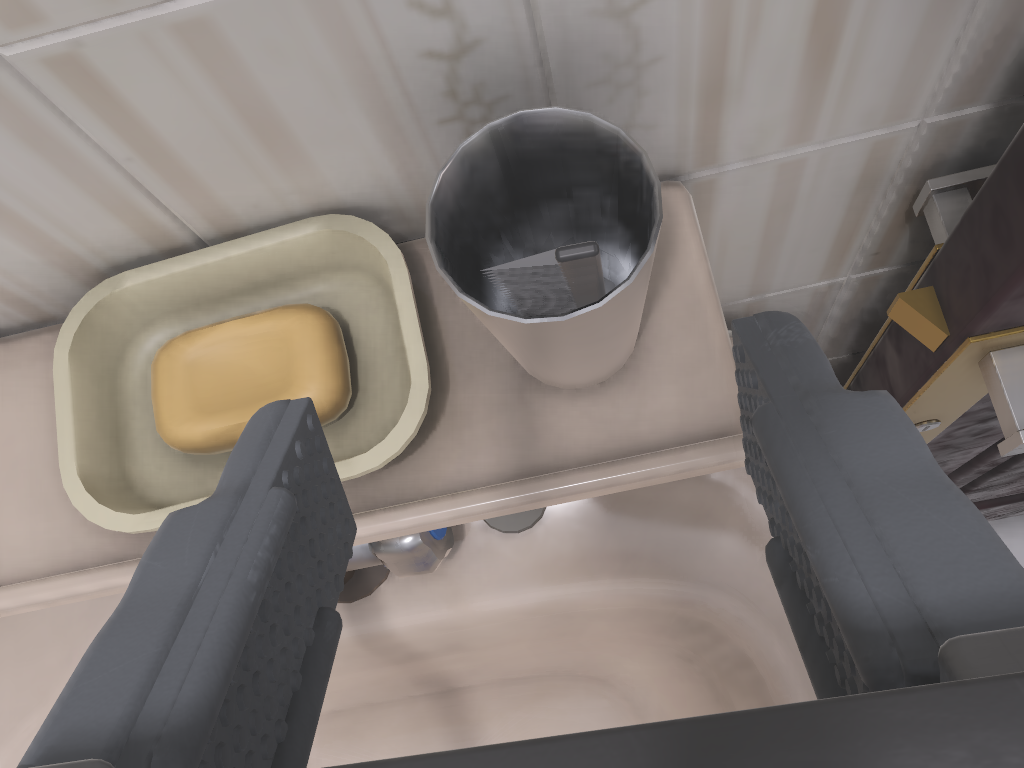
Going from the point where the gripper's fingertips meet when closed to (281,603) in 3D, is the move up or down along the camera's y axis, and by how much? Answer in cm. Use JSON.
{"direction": "down", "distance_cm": 2.2}

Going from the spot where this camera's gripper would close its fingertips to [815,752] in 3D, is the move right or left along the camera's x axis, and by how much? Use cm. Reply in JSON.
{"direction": "right", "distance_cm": 1.7}

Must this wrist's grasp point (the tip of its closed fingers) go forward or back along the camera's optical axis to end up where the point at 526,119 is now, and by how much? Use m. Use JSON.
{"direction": "forward", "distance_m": 0.131}

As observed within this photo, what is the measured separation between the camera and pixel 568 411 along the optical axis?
357mm

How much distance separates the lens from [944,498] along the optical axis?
9.4 centimetres

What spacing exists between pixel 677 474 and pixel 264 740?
0.245 m

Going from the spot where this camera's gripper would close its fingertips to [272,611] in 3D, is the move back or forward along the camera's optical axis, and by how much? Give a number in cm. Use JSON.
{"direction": "back", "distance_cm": 3.4}

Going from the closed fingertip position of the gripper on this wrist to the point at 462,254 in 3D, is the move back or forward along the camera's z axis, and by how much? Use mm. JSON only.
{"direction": "forward", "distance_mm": 152}

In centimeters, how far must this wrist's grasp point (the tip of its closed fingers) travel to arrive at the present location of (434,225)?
14.0

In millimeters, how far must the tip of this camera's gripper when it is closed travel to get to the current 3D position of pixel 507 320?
115

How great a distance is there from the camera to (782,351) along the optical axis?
0.129 m

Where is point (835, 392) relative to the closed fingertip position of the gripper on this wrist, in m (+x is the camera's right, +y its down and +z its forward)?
(0.038, -0.007, -0.037)

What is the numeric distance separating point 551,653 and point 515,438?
0.291 m

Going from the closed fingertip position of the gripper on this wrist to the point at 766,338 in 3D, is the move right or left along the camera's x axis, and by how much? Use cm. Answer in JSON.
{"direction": "right", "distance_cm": 3.4}

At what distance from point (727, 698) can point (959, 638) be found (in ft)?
1.689

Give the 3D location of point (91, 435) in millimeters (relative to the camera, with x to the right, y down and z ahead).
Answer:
(-167, 20, 361)

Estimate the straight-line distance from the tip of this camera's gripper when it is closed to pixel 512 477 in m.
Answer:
0.201

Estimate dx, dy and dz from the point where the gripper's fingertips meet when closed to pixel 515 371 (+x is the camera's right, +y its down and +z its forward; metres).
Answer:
(-0.002, -0.013, 0.212)

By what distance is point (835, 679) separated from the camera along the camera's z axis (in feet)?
0.345

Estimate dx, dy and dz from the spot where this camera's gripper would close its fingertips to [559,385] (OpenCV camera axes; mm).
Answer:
(15, -7, 201)
